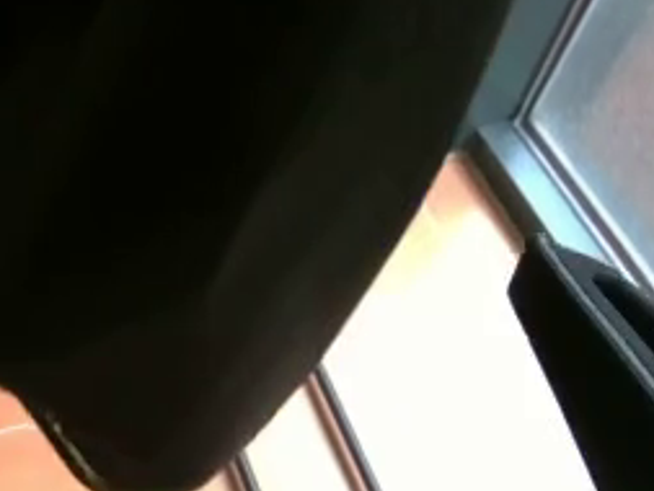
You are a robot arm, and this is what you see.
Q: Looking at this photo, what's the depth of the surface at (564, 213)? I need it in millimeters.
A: 1512
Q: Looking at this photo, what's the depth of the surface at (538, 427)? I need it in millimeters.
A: 1319
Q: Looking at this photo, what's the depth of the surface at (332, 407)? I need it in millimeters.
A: 1265
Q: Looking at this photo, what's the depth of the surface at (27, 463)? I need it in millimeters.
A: 1117
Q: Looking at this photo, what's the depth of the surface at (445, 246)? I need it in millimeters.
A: 1510
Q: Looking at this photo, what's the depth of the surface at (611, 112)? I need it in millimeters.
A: 1365
